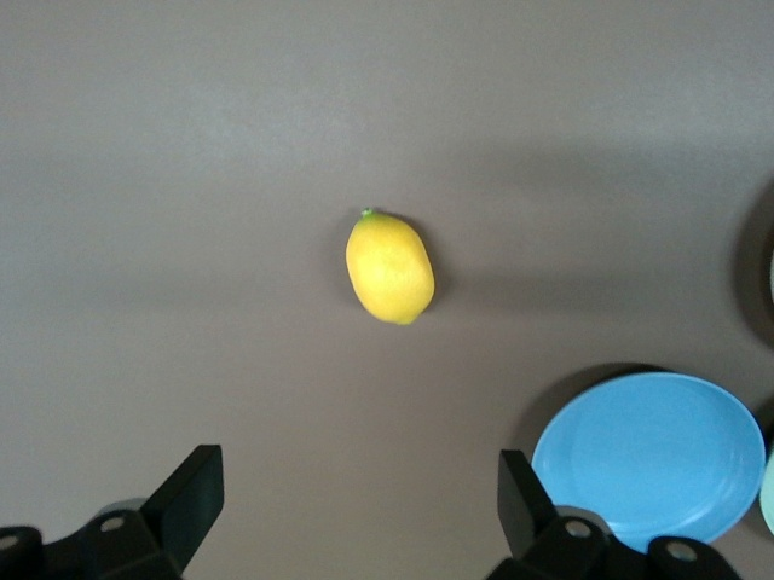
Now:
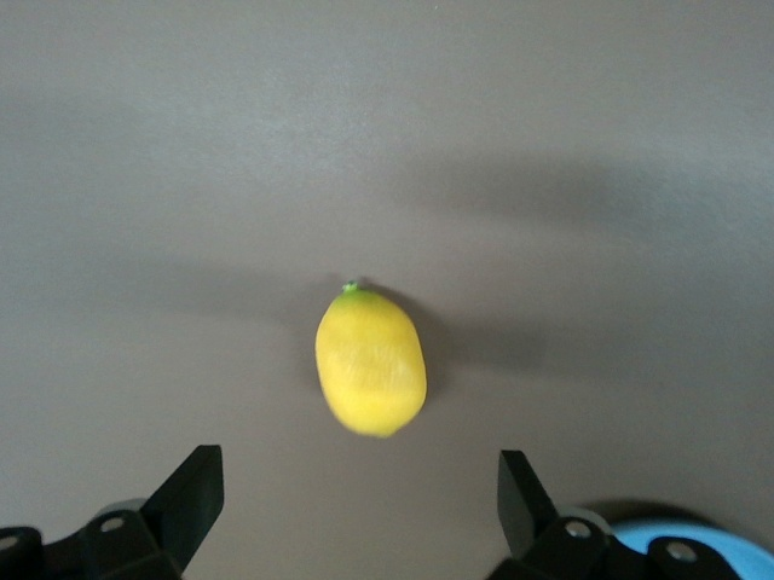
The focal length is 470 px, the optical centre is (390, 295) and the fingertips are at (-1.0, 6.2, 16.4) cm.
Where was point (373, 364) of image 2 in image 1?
[390, 262]
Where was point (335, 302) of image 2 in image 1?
[357, 224]
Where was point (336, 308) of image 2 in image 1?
[359, 227]
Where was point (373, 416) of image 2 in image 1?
[394, 304]
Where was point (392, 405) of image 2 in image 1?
[408, 294]
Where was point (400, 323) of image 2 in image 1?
[408, 231]
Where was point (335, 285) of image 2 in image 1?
[356, 215]
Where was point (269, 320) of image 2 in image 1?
[307, 250]
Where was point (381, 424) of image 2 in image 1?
[401, 311]
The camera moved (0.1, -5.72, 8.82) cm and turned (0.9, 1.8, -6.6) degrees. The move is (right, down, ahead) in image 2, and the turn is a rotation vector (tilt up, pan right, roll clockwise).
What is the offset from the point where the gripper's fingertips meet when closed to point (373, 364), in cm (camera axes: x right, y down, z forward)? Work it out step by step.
In image 1: (390, 262)
Lens distortion: small
With the camera's turn undone = (390, 262) rotated by (-0.9, -1.8, 6.6) degrees = (379, 269)
Disparity in y = 269 − 364 = -95 px
Pixels from centre = 269 − 295 = -26 px
Depth = (focal length × move down − pixels from centre × move ahead) / disparity = (470 × (-5.72) − (-26) × 8.82) / (-95) = (-2688.4 − (-229.32)) / (-95) = -2459.08 / (-95) = 25.9 cm
Right of the camera = (x − centre x) × depth / focal length = (373 − 390) × 25.9 / 470 = -0.9 cm
Down from the camera = (y − centre y) × depth / focal length = (364 − 295) × 25.9 / 470 = 3.8 cm
From the fingertips = (right, down, depth) − fingertips = (-0.9, 3.8, 25.9) − (-1.0, 6.2, 16.4) = (0.1, -2.4, 9.5) cm
Between the fingers? no
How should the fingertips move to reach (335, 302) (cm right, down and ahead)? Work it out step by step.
In image 1: (357, 224)
Lens distortion: small
With the camera's turn undone = (357, 224) rotated by (-0.9, -1.8, 6.6) degrees = (350, 227)
Disparity in y = 227 − 302 = -75 px
Pixels from centre = 227 − 295 = -68 px
Depth = (focal length × move down − pixels from centre × move ahead) / disparity = (470 × (-5.72) − (-68) × 8.82) / (-75) = (-2688.4 − (-599.76)) / (-75) = -2088.64 / (-75) = 27.8 cm
Right of the camera = (x − centre x) × depth / focal length = (335 − 390) × 27.8 / 470 = -3.3 cm
Down from the camera = (y − centre y) × depth / focal length = (302 − 295) × 27.8 / 470 = 0.4 cm
From the fingertips = (right, down, depth) − fingertips = (-3.3, 0.4, 27.8) − (-1.0, 6.2, 16.4) = (-2.3, -5.8, 11.4) cm
Between the fingers? no
